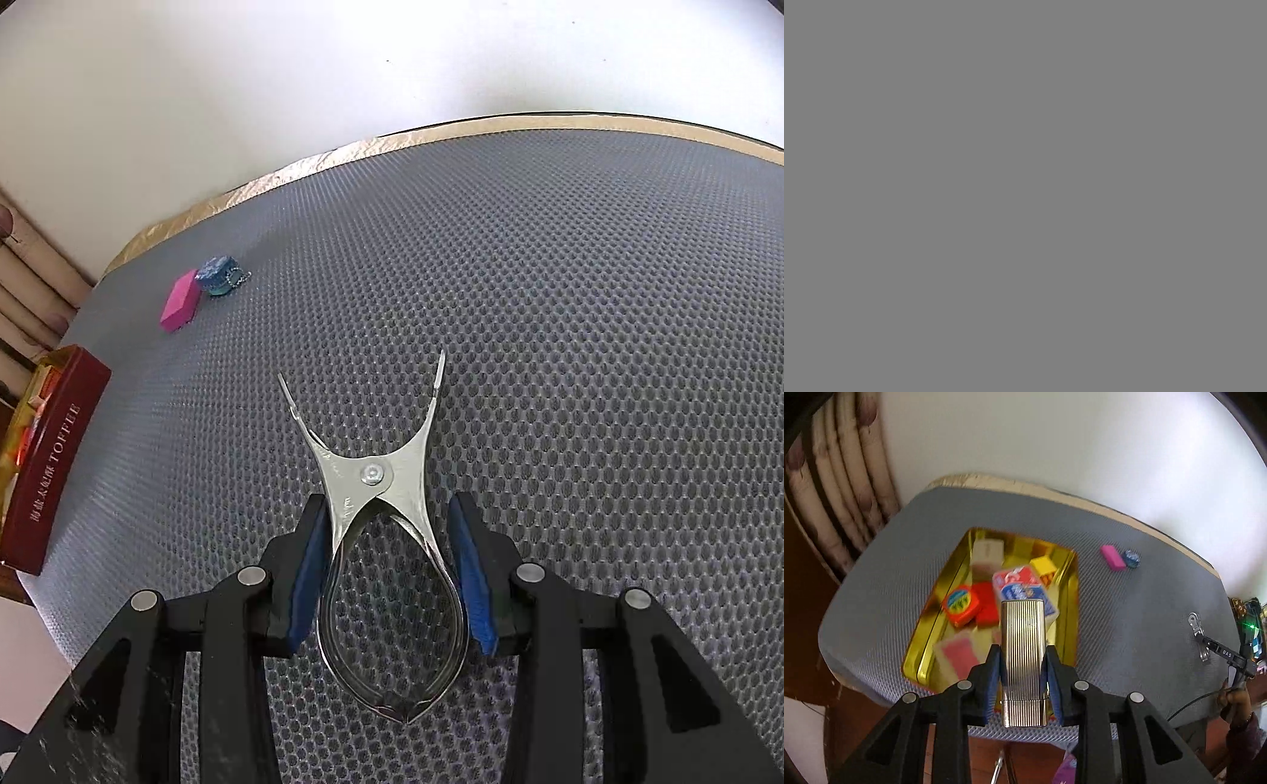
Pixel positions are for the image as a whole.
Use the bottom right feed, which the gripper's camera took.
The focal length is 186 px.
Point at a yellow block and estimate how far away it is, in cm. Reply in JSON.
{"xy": [1044, 567], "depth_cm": 27.6}
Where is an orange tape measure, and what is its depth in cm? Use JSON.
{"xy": [961, 604], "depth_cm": 22.5}
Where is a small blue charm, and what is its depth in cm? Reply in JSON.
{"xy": [1131, 558], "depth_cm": 33.6}
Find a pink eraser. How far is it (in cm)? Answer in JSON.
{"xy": [1112, 557], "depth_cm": 33.9}
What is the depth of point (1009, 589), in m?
0.24
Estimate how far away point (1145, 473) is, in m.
0.36
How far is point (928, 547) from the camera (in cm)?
31.1
